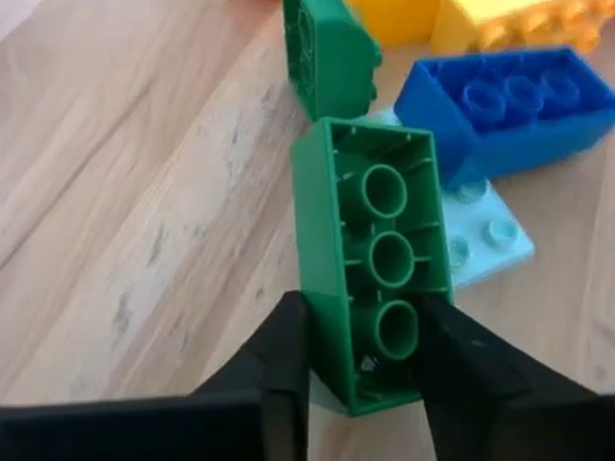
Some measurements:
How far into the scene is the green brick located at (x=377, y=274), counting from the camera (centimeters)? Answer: 9.9 centimeters
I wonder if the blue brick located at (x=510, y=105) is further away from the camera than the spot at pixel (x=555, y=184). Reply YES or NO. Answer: NO
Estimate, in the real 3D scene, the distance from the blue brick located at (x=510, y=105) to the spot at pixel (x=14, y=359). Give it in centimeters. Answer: 15.7 centimeters
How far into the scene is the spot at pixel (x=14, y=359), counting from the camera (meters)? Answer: 0.125 meters
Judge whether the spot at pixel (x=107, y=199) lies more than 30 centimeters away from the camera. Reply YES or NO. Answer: NO
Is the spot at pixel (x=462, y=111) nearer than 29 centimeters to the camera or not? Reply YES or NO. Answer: YES
